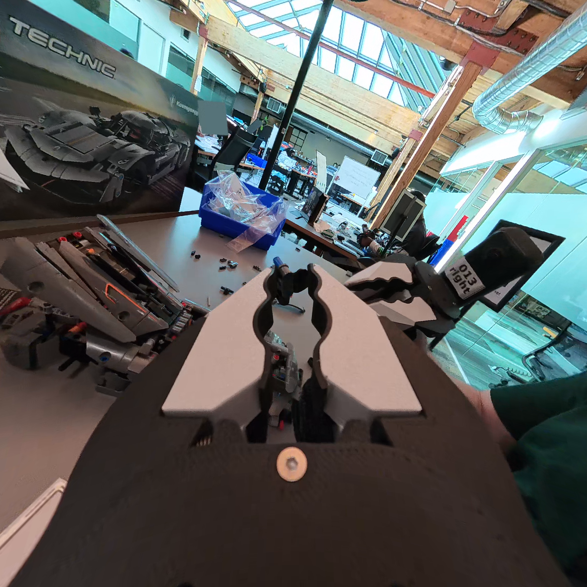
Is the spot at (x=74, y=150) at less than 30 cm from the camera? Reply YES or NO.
NO.
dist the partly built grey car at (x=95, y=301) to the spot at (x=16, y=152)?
31.0 cm.
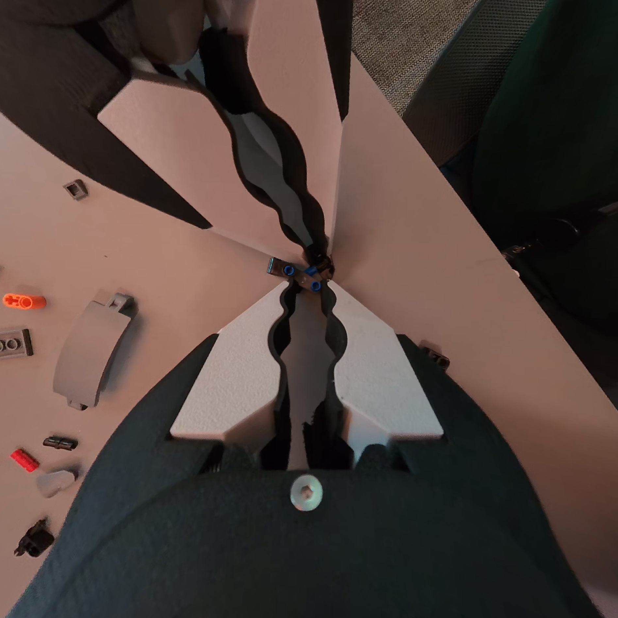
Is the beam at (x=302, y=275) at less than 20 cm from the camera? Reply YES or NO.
YES.
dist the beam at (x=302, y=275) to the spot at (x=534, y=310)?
14.2 cm.
